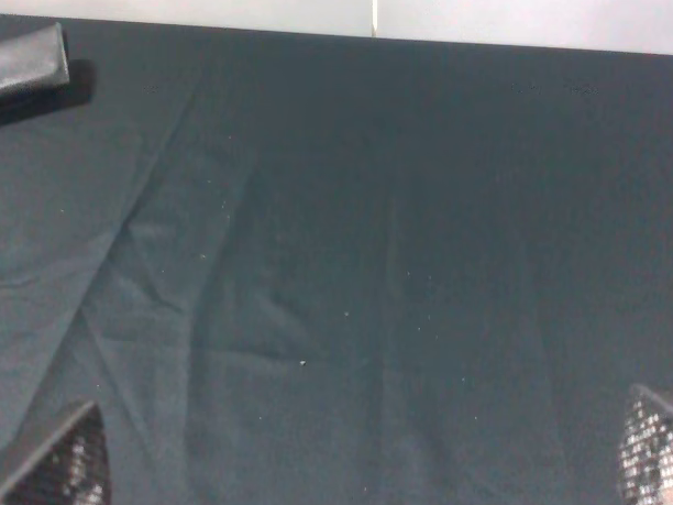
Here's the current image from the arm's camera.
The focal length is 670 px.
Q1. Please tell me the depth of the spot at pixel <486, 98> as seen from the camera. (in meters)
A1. 0.586

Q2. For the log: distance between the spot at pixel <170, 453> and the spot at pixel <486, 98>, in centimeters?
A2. 39.1

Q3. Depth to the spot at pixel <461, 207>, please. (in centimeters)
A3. 50.1

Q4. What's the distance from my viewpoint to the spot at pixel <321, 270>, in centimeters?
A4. 46.7

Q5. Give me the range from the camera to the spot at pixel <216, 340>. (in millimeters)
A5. 432

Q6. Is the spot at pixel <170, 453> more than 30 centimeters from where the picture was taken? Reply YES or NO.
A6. YES.

